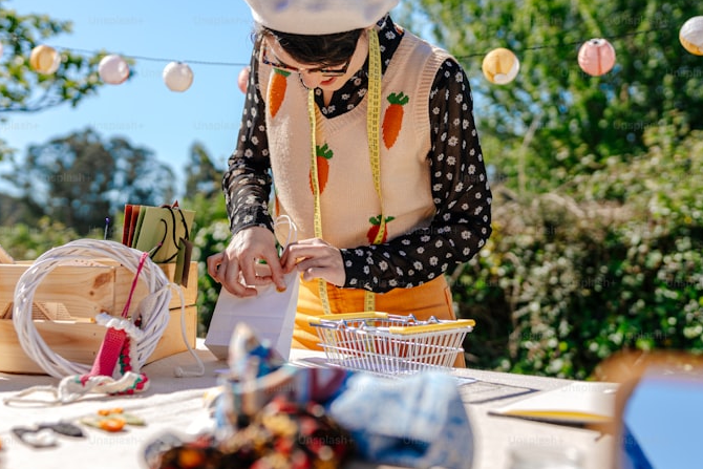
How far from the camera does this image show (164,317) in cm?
161

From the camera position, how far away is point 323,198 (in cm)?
201

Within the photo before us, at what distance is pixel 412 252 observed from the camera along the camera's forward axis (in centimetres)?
179

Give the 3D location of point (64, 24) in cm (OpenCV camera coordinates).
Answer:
(-338, -247, 850)

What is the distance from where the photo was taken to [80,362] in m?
1.63

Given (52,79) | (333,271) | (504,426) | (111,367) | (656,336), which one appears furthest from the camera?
(52,79)

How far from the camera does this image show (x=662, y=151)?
25.7 ft

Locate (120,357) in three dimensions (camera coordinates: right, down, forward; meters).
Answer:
(-0.45, 0.24, 1.45)

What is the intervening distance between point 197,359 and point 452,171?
2.57 ft

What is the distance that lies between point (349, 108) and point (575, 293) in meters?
4.06

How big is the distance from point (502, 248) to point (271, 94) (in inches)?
161

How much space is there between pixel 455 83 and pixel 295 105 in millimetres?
439

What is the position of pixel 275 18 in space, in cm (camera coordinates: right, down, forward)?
(-17, -47, 159)

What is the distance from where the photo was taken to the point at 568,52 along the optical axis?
1345 centimetres

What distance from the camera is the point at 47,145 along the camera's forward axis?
628 inches

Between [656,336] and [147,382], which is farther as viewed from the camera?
[656,336]

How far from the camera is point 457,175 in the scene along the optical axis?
188 cm

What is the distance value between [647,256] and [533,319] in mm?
934

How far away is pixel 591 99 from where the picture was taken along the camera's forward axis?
13.5m

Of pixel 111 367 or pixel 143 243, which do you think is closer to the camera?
pixel 111 367

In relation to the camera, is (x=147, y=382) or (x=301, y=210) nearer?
(x=147, y=382)

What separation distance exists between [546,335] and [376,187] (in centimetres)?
395

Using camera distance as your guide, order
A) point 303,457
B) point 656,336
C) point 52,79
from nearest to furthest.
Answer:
1. point 303,457
2. point 656,336
3. point 52,79
